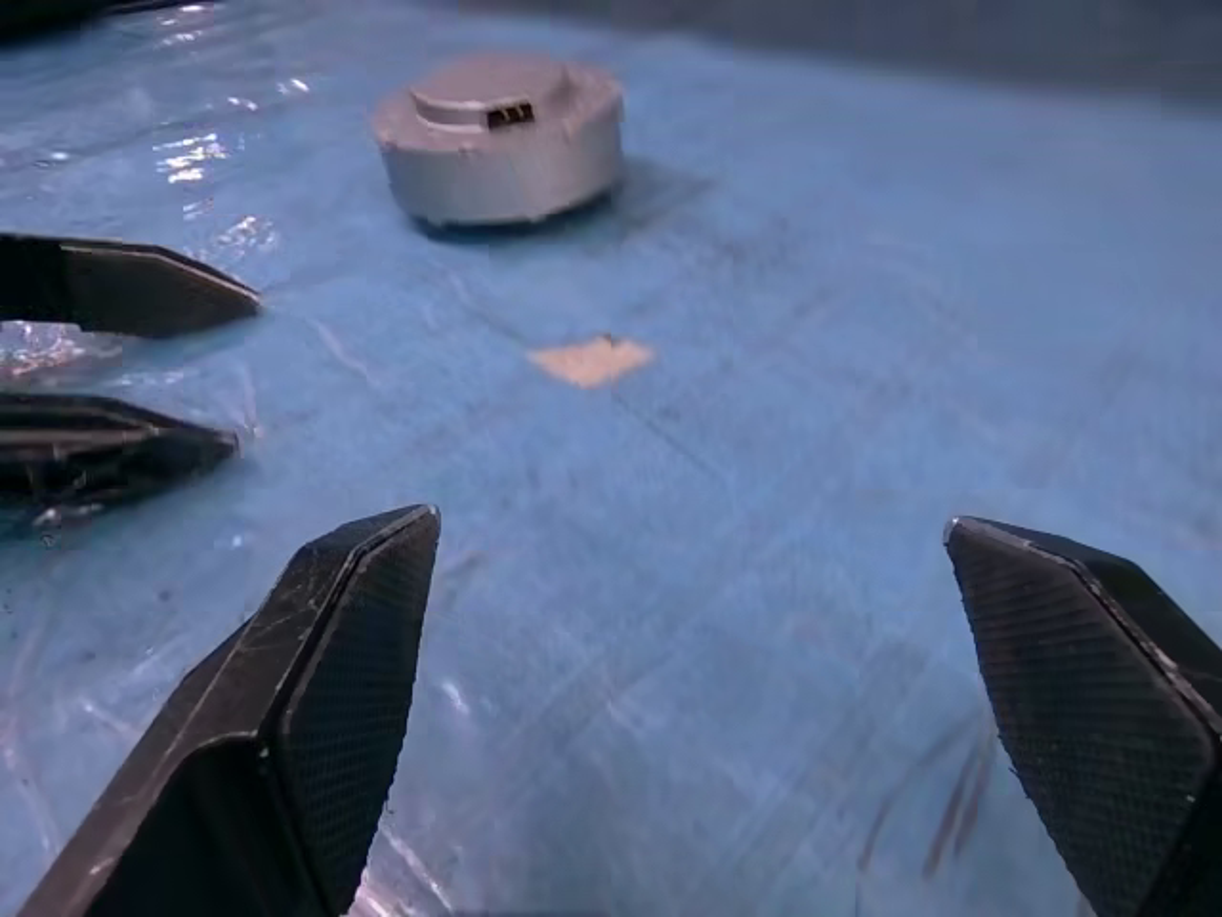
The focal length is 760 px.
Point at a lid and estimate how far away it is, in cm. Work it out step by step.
Pixel: (491, 86)
Opposite edges: (379, 144), (619, 135)
Apparent size = √((619 − 379)² + (144 − 135)²) = 240 px
Actual size ≈ 8.8 cm
Depth = focal length × actual size / apparent size = 760 × 8.8 / 240 = 27.9 cm
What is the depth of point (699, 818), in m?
0.12
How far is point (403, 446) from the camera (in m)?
0.20
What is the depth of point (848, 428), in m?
0.19
